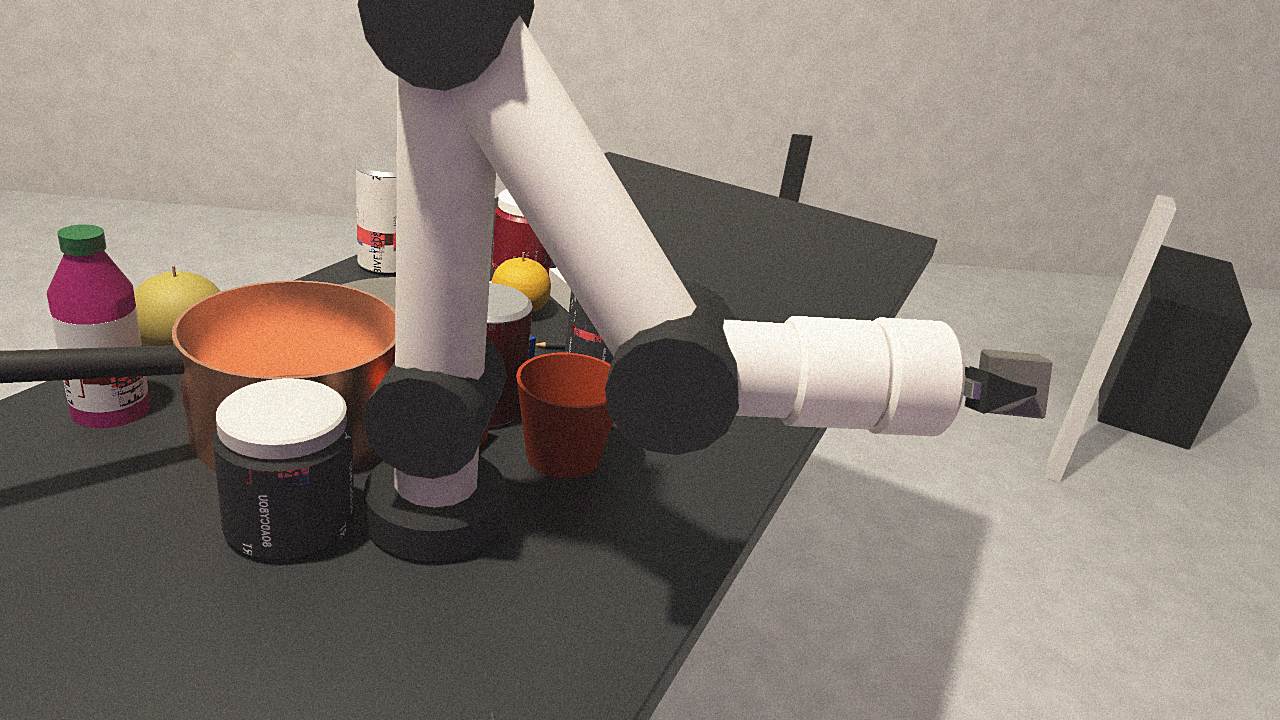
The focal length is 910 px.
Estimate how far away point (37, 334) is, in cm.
250.2
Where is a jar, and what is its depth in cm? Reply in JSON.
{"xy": [284, 468], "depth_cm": 58.6}
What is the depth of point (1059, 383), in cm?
306.7
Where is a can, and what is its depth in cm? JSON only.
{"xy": [376, 214], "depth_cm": 101.1}
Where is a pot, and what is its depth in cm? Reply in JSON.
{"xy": [247, 345], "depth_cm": 79.3}
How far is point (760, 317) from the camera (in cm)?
108.2
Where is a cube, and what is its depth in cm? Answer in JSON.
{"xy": [1021, 374], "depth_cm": 57.1}
